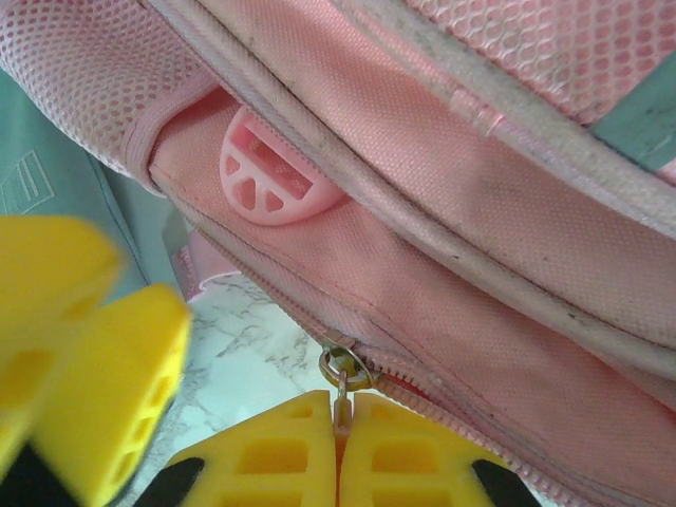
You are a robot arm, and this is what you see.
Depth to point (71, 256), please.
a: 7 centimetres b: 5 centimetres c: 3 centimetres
a
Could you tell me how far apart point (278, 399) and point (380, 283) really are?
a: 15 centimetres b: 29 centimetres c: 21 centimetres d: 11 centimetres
d
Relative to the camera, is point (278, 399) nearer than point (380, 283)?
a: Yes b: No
b
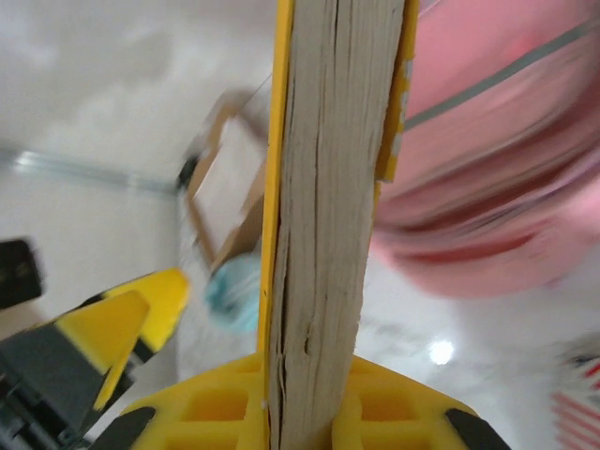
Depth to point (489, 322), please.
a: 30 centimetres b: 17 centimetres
a
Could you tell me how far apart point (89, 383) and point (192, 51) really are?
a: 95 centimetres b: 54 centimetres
b
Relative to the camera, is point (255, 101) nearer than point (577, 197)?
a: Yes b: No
b
